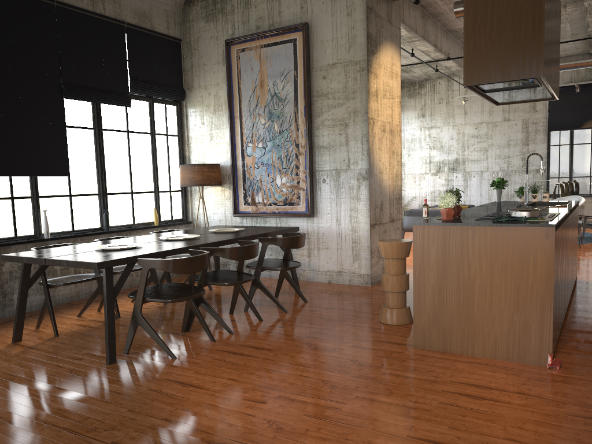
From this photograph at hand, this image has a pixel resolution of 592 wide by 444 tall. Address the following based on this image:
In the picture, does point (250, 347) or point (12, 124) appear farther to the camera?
point (12, 124)

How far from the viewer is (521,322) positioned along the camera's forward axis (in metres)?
4.58

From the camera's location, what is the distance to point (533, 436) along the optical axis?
3314mm

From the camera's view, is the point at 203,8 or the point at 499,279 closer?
the point at 499,279

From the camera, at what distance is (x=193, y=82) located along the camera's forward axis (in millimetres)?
9589

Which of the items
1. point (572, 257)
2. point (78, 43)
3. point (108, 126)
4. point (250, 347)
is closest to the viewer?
point (250, 347)

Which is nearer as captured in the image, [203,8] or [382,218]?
[382,218]

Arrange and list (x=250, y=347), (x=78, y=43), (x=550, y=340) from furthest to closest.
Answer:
(x=78, y=43), (x=250, y=347), (x=550, y=340)

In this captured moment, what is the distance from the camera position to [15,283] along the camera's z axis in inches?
276

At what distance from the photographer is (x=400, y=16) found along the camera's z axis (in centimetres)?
981

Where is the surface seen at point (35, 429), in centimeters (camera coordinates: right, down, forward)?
(-185, 136, 364)

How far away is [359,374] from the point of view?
14.7 feet

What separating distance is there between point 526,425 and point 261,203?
6.24 meters

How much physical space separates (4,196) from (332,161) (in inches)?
188

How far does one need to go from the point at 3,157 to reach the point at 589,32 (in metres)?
11.4

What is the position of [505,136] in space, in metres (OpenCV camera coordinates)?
(7.04, -3.42, 17.23)

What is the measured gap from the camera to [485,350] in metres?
4.77

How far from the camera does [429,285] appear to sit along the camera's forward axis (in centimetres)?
498

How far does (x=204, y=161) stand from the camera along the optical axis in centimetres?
965

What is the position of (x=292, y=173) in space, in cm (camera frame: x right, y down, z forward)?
(-6, -110, 862)

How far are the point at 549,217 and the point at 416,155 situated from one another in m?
14.3

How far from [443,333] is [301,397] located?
1.69 m

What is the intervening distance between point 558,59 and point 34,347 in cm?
647
